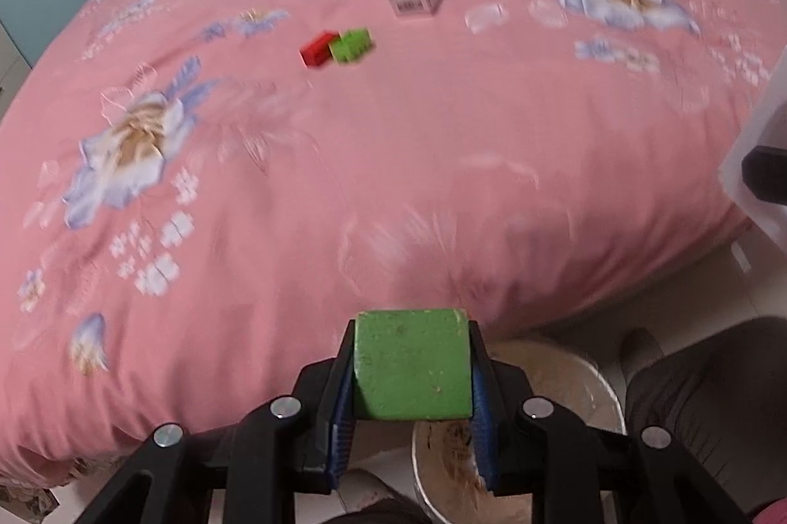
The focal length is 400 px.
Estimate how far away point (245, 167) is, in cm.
26.5
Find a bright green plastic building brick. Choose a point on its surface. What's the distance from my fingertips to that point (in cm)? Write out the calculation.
Where the fingertips would meet: at (416, 339), depth ≈ 13.1 cm
Bright green plastic building brick: at (410, 356), depth ≈ 9.4 cm
Ahead = object depth − fingertip depth = 9.4 − 13.1 = -3.7 cm
Right of the fingertips ≈ -0.2 cm
Down from the fingertips ≈ -0.5 cm
Straight-line distance = √(ahead² + right² + down²) = √((-3.7)² + (-0.2)² + (-0.5)²) = 3.7 cm
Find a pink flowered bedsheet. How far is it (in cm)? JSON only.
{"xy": [180, 214], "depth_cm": 25.8}
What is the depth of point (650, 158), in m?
0.23
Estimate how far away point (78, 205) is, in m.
0.31
